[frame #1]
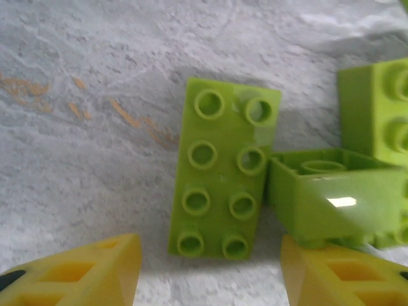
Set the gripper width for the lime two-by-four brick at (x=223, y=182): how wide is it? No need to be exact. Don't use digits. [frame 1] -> Thirty millimetres.
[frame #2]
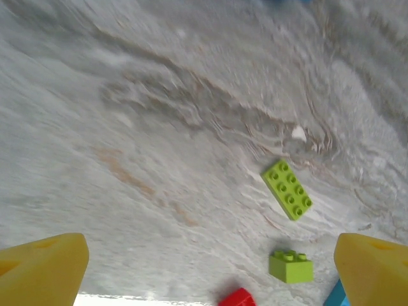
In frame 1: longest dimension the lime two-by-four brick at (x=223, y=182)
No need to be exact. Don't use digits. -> Sixty-one millimetres.
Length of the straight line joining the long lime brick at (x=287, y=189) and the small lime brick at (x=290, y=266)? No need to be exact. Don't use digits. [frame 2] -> Seventy-eight millimetres.
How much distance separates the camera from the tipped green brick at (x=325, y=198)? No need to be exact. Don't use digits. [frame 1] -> Sixty-eight millimetres.
